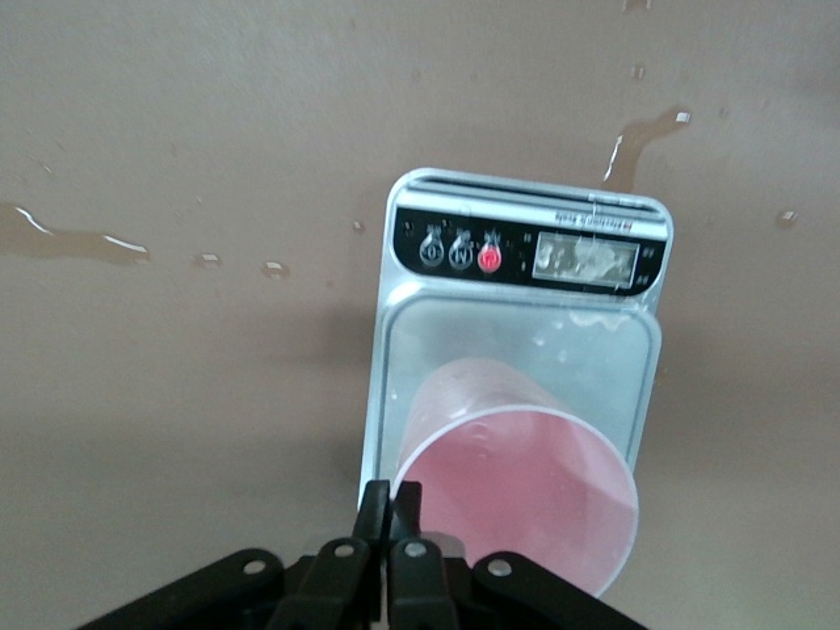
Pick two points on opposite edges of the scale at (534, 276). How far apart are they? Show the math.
Real size ≈ 14.9 cm
Edges: (376, 326), (658, 352)
Size in pixels = sqrt((658 - 376)^2 + (352 - 326)^2) = 283 px
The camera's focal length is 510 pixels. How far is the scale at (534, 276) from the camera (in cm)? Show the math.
Distance = focal length * real size / size in pixels = 510 * 14.9 / 283 = 26.9 cm
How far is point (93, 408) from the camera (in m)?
0.273
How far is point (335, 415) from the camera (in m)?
0.289
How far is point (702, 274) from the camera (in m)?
0.290
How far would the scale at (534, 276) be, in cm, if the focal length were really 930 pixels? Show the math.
Distance = focal length * real size / size in pixels = 930 * 14.9 / 283 = 49.0 cm
